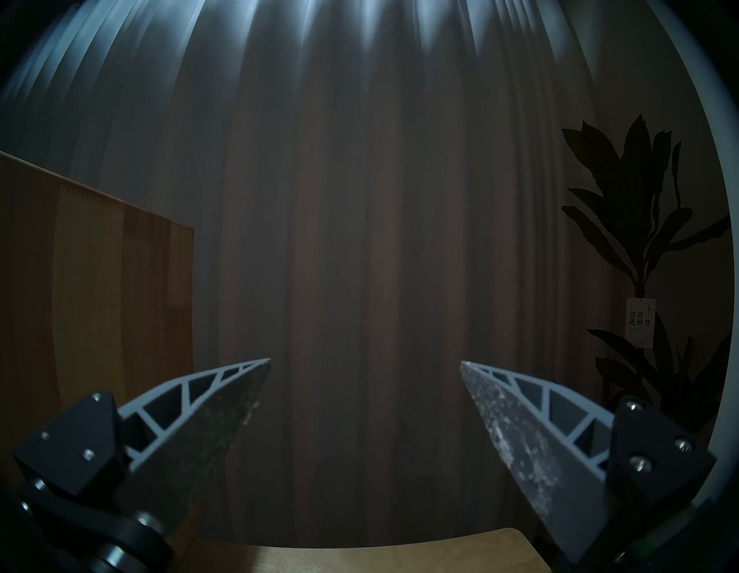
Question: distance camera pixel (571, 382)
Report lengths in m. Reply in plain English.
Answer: Pixel (571, 382) lies at roughly 0.881 meters from the camera.

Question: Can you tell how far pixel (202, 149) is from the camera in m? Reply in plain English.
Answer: The distance between the camera and pixel (202, 149) comes out to 0.847 meters.

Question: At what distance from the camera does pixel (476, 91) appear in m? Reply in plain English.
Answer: The range from the camera to pixel (476, 91) is 0.887 meters.

